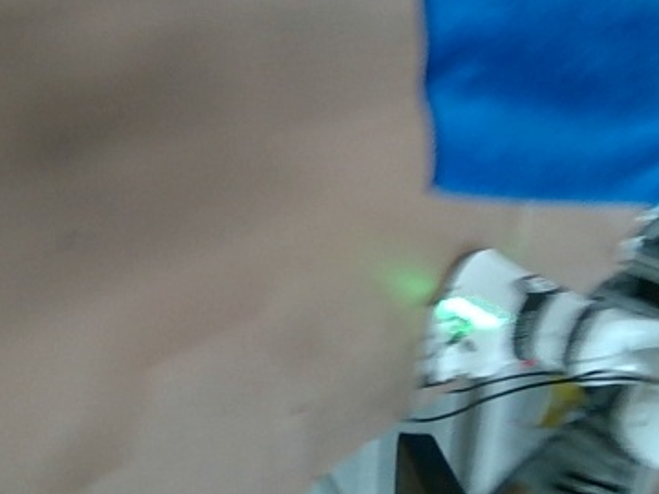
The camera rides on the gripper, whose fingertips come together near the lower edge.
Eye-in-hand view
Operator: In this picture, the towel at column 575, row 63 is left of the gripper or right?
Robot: right
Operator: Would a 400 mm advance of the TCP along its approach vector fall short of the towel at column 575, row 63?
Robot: no
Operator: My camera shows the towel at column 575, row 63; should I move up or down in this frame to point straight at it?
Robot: up
